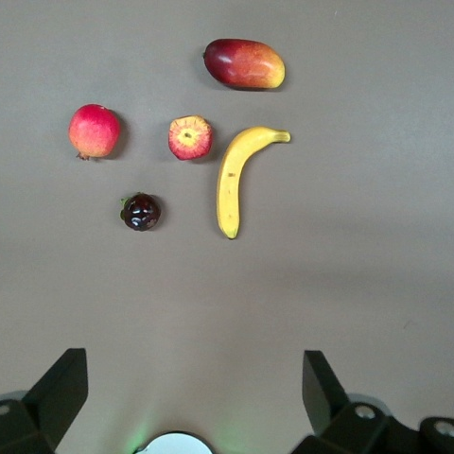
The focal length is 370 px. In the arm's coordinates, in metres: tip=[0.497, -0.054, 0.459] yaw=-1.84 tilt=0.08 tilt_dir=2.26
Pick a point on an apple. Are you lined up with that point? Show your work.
Apple: at (190, 132)
Going straight down, the gripper lands at: (224, 227)
Gap right in the picture ≈ -0.046 m
Gap up in the picture ≈ 0.146 m
Picture right, in the arm's axes = (cos(yaw), sin(yaw)) = (cos(-1.84), sin(-1.84)) = (-0.266, -0.964)
Picture up, in the arm's axes = (-sin(yaw), cos(yaw)) = (0.964, -0.266)
Move = gap right · picture right + gap up · picture up = -0.046 · (-0.266, -0.964) + 0.146 · (0.964, -0.266) = (0.153, 0.006) m
Target = tip + move = (0.497, -0.054) + (0.153, 0.006) = (0.650, -0.048) m
Distance to move = √(0.153² + 0.006²) = 0.153 m
Lined up (within 0.02 m)? 0.153 ≥ 0.02, so no
